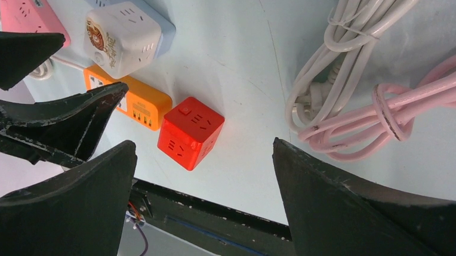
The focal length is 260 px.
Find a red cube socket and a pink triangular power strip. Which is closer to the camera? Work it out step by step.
Red cube socket: pixel (191, 127), depth ≈ 30.8 cm
Pink triangular power strip: pixel (28, 14), depth ≈ 41.8 cm
Comparison: 30.8 < 41.8
Closer to the camera: red cube socket
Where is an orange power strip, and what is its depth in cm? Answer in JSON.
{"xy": [145, 104], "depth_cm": 36.2}
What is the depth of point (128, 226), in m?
0.729
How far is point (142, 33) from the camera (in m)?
0.262
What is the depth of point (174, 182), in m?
0.486
